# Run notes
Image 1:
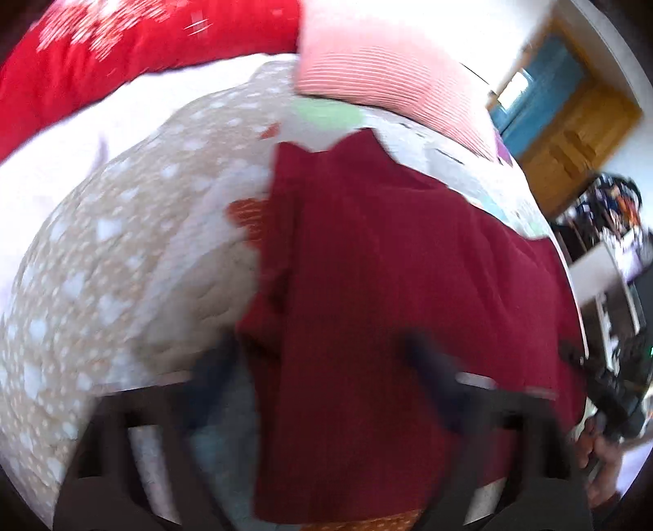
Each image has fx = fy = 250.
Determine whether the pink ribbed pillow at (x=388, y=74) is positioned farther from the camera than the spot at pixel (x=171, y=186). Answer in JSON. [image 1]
{"estimate": true}
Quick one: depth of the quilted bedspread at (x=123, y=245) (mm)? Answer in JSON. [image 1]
{"estimate_mm": 103}
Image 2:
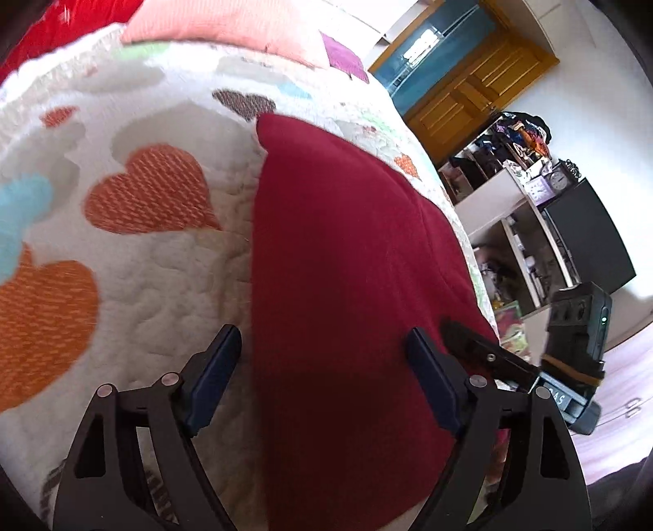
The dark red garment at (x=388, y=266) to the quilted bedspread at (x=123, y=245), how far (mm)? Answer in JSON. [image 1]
{"estimate_mm": 142}
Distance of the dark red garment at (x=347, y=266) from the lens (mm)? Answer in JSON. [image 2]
{"estimate_mm": 142}
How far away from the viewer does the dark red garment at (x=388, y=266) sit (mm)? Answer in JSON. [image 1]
{"estimate_mm": 123}
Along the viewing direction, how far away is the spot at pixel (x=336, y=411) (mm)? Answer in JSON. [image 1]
{"estimate_mm": 88}
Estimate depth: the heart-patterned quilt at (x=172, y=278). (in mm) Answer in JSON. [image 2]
{"estimate_mm": 121}
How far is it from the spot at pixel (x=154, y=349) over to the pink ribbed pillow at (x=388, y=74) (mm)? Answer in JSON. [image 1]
{"estimate_mm": 362}
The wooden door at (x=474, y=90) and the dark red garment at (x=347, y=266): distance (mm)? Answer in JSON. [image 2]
{"estimate_mm": 2953}
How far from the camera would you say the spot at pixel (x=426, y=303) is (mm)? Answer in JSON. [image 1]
{"estimate_mm": 122}
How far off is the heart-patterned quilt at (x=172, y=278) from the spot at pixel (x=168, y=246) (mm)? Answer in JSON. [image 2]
{"estimate_mm": 21}
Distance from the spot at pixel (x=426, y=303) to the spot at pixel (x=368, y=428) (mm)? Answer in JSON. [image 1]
{"estimate_mm": 68}
